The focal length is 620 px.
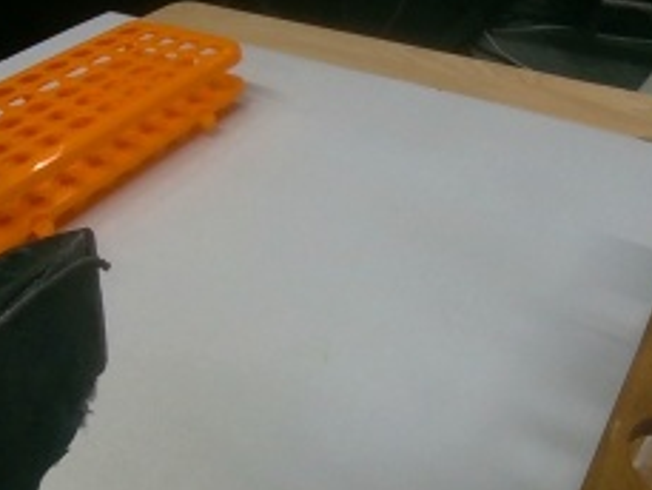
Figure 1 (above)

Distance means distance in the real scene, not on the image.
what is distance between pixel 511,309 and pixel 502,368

Approximately 36 millimeters.

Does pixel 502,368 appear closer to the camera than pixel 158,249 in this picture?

Yes.

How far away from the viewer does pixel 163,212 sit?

Approximately 379 millimeters.

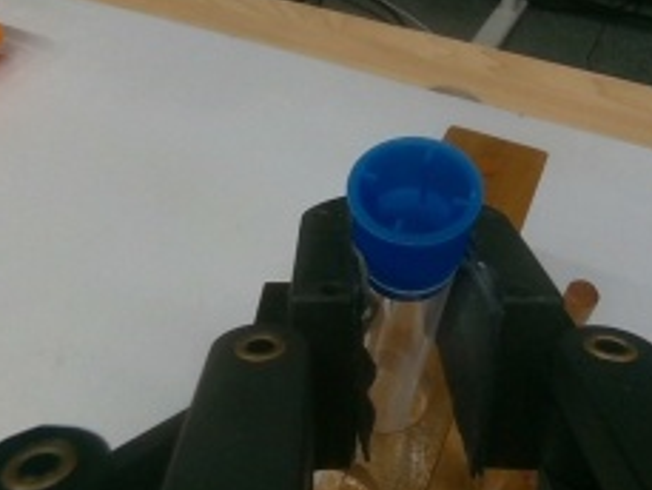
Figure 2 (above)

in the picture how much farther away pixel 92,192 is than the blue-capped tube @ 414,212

Approximately 229 millimeters.

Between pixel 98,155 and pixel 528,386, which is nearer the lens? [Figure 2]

Pixel 528,386.

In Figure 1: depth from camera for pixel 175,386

Approximately 282 millimeters.

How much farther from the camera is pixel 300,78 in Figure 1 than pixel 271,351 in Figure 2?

423 millimeters.

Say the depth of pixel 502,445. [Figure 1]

Approximately 244 millimeters.

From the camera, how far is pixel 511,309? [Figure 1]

Approximately 295 millimeters.

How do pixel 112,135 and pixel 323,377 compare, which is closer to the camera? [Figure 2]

Pixel 323,377.

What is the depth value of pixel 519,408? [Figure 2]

Approximately 79 millimeters.

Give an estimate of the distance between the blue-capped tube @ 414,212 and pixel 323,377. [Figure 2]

Approximately 27 millimeters.

